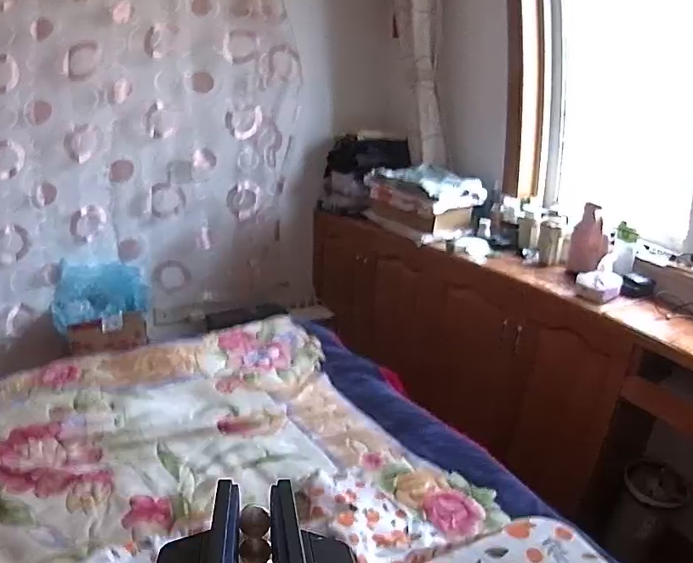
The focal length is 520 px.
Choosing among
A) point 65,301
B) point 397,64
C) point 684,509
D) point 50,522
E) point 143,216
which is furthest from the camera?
point 397,64

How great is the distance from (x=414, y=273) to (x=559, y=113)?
2.901ft

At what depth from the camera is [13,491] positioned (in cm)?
77.6

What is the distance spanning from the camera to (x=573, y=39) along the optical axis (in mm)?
1749

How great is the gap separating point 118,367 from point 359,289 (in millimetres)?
1125

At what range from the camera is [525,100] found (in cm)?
185.8

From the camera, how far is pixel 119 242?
189.5 centimetres

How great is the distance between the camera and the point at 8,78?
146.7 cm

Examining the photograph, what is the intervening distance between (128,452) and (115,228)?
46.07 inches

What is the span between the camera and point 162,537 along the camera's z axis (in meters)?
0.731

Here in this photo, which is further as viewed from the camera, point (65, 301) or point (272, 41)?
point (272, 41)

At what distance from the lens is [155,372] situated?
1.254m

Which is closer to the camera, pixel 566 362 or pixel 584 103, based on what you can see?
pixel 566 362

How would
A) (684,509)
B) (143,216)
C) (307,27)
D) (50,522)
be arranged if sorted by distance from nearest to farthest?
1. (50,522)
2. (684,509)
3. (143,216)
4. (307,27)

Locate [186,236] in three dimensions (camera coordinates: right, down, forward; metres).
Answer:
(-0.625, -0.190, 2.010)

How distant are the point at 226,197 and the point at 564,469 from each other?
5.167 ft

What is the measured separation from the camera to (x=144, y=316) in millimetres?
1817

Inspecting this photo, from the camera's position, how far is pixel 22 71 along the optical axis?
1493 mm

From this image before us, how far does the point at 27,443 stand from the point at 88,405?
0.644 feet

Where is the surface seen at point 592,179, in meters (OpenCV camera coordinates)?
(0.938, -0.409, 1.815)

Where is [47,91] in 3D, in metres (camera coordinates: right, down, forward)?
(-1.018, -0.727, 1.567)

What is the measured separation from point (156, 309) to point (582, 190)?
1.739m

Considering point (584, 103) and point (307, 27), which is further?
point (307, 27)
